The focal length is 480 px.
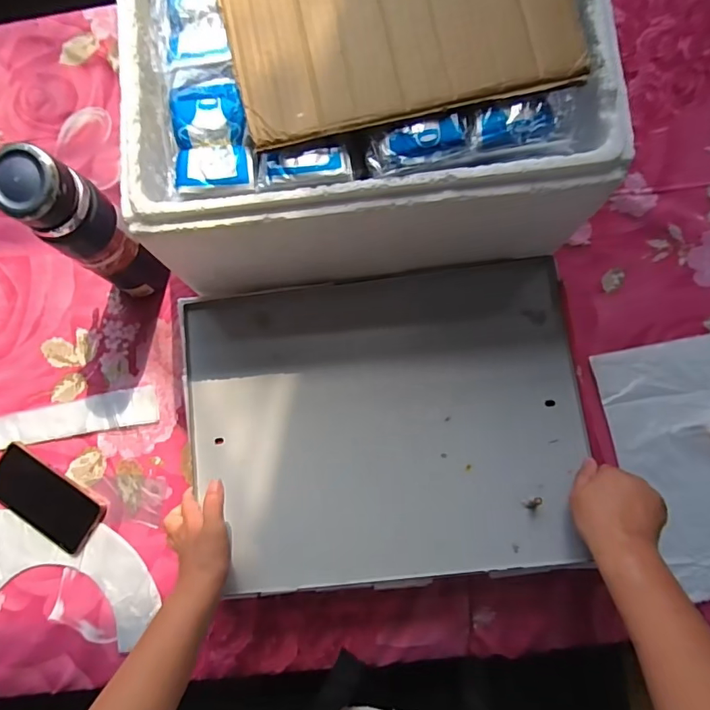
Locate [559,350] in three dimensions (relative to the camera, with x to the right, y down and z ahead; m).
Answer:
(0.222, -0.002, 0.538)

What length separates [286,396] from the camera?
540 mm

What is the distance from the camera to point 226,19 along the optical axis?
0.41 metres

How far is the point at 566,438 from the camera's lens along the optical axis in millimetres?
518

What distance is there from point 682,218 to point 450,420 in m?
0.40

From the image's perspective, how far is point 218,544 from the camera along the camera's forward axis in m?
0.42

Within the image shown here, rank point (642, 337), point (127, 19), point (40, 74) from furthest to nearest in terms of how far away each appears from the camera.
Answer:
point (40, 74) → point (642, 337) → point (127, 19)

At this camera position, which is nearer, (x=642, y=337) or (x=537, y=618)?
(x=537, y=618)

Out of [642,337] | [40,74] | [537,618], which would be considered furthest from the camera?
[40,74]

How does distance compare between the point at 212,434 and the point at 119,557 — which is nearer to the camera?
the point at 212,434

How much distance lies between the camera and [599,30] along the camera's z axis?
16.94 inches

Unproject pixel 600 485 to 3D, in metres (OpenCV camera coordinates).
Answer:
(0.233, 0.127, 0.461)

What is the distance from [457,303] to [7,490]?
0.62 meters

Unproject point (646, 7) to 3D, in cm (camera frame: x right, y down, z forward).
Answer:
(37.0, -44.0, 67.5)

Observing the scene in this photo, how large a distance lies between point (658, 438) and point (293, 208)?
0.51m

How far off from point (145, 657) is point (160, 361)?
15.00 inches

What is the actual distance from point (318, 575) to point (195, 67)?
487 millimetres

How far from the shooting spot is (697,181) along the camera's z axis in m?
0.64

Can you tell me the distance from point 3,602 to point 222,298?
0.49 m

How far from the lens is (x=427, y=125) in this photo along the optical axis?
1.345 ft

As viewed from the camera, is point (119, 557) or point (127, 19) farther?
point (119, 557)

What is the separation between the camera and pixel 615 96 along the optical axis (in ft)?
1.38

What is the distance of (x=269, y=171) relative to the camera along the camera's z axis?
409mm
